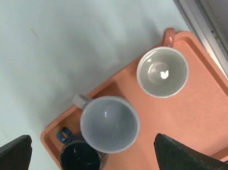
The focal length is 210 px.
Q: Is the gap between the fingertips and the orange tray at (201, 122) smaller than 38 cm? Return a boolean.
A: True
